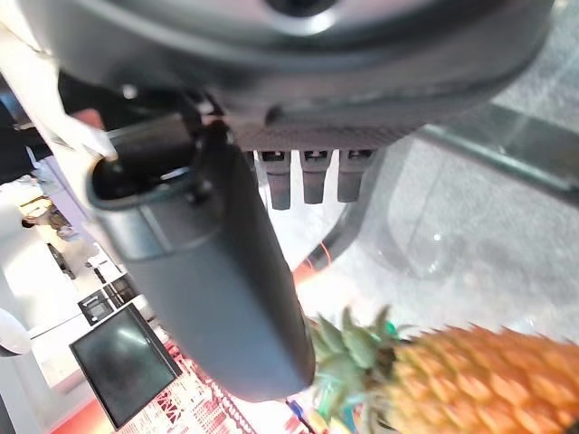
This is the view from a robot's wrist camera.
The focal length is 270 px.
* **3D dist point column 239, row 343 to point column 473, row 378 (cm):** 11.8
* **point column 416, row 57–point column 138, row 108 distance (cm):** 5.2
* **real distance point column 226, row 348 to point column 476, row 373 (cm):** 12.2
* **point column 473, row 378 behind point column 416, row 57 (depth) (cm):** 7.4
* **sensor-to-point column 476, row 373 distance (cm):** 12.4
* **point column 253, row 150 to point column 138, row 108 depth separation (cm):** 4.7
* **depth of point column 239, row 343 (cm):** 6.9
